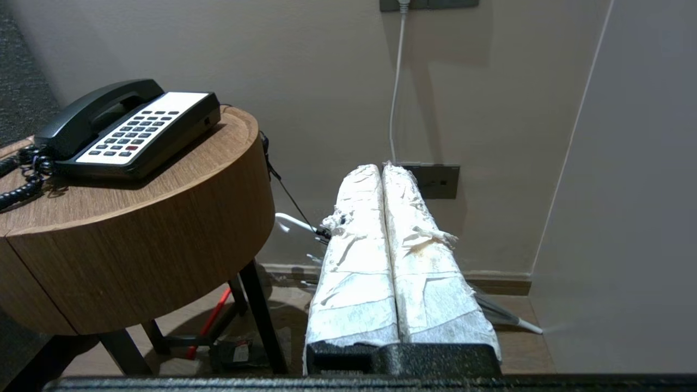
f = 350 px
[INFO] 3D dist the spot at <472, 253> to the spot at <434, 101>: 44.7 centimetres
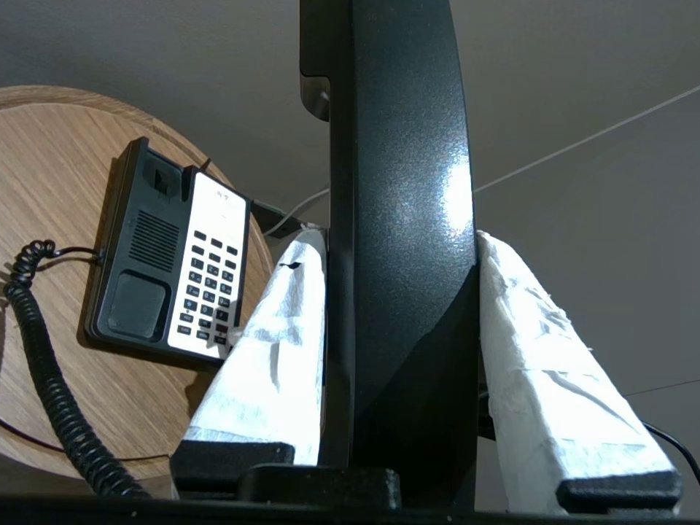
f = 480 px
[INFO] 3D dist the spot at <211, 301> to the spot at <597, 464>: 46.8 centimetres
